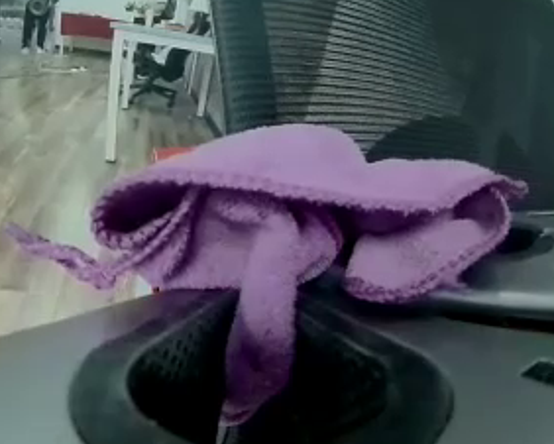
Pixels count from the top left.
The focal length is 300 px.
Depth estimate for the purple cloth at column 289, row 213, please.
0.10 meters
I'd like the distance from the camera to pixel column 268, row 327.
0.09 meters
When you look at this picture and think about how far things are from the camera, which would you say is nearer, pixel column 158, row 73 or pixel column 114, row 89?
Pixel column 114, row 89
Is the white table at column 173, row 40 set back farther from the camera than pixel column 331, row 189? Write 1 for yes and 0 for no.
1
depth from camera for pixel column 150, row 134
1.97 meters
